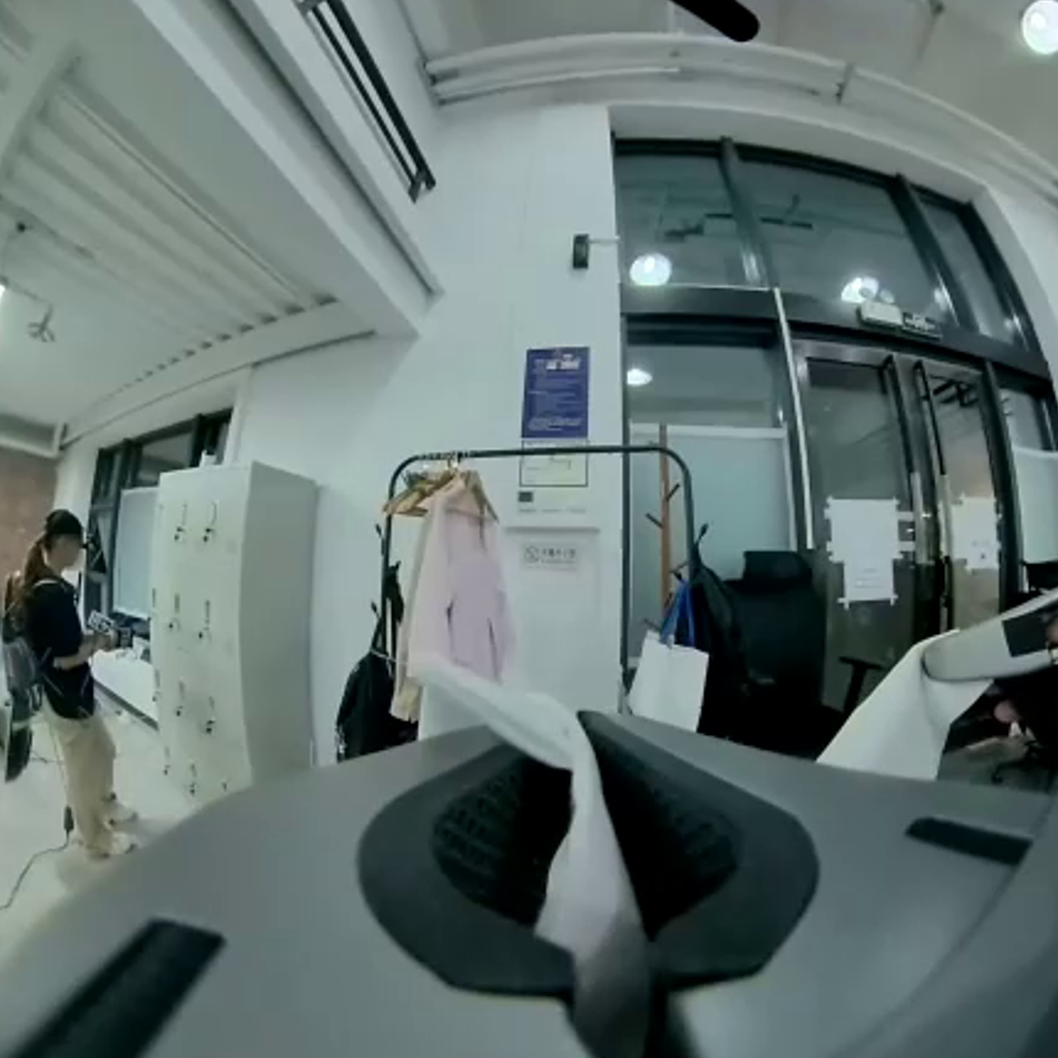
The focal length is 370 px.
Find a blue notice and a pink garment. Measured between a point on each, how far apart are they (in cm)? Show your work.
Blue notice: at (557, 402), depth: about 161.1 cm
Pink garment: at (458, 616), depth: about 103.4 cm
Offset in the image plane: about 86.9 cm
Depth offset = 161.1 - 103.4 = 57.7 cm
Total distance = sqrt(offset in the image plane^2 + depth offset^2) = sqrt(86.9^2 + 57.7^2) = 104.3 cm
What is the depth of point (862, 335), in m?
1.78
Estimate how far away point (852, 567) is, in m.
1.71
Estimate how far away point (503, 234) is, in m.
1.76
